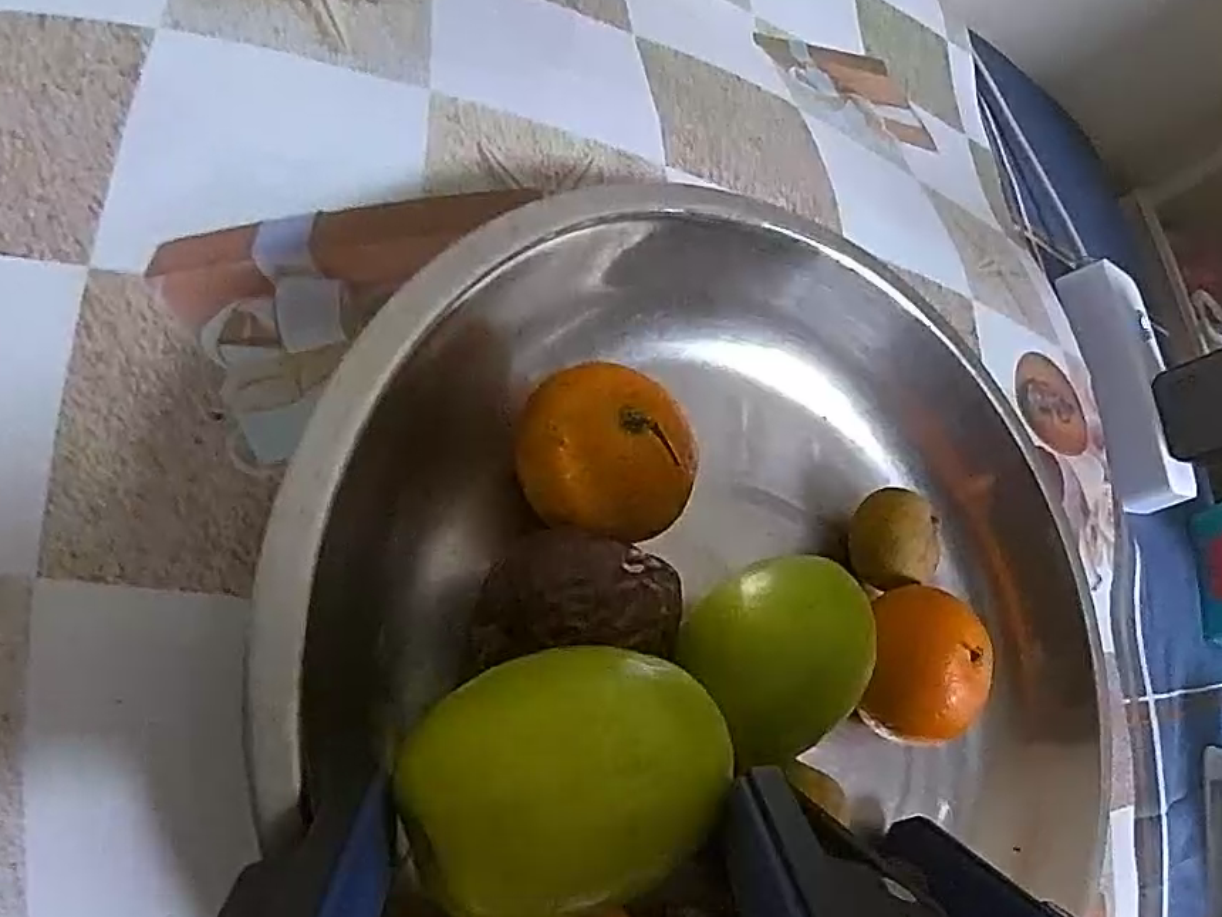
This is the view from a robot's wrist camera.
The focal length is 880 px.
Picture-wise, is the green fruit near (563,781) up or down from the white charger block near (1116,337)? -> Down
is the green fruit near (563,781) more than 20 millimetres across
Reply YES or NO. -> YES
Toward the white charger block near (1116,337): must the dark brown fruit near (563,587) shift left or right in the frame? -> Right
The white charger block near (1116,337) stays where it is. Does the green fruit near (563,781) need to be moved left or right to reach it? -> Right
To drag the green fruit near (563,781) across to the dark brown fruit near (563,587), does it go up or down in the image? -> Up
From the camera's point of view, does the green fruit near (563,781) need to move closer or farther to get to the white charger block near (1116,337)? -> Farther
